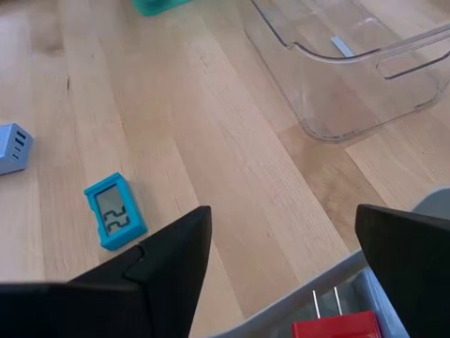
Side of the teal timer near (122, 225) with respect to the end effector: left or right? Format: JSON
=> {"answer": "left"}
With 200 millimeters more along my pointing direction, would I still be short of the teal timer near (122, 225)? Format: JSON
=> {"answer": false}
